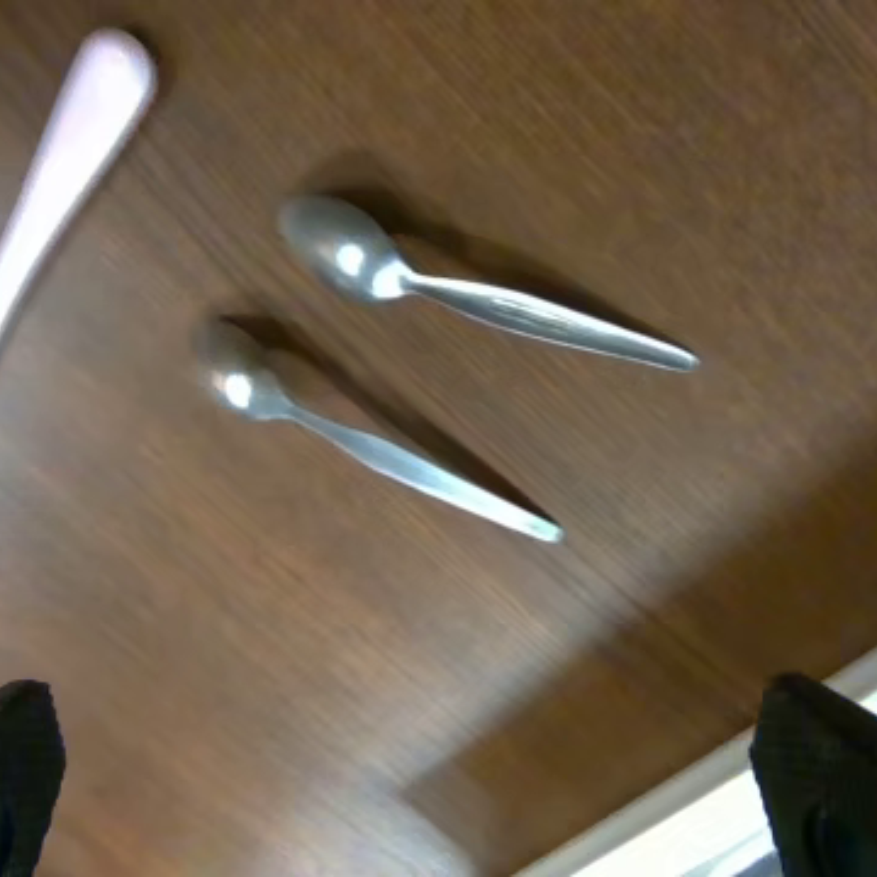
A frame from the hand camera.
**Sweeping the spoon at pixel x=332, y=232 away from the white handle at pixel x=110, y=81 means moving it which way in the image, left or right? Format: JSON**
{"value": "right"}

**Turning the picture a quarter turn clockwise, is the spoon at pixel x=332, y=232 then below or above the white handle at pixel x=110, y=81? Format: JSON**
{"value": "below"}

